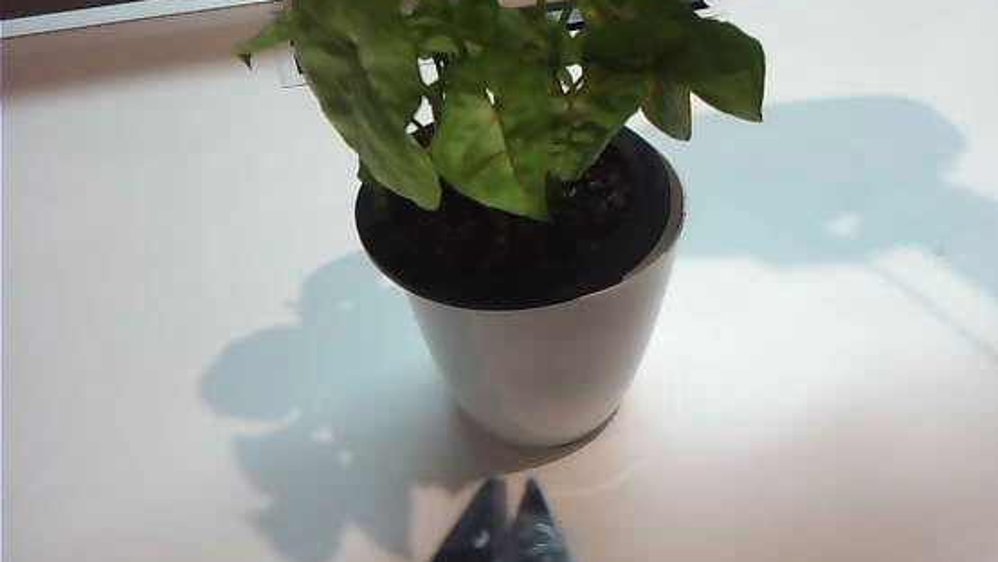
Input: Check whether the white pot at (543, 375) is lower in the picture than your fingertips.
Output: No.
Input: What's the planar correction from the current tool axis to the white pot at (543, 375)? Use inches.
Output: You'd move 0.5 in to the left and 6.1 in down.
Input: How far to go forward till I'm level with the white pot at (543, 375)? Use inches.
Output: Still 7.7 in.
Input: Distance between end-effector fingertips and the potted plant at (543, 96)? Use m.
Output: The potted plant at (543, 96) is 0.167 m away.
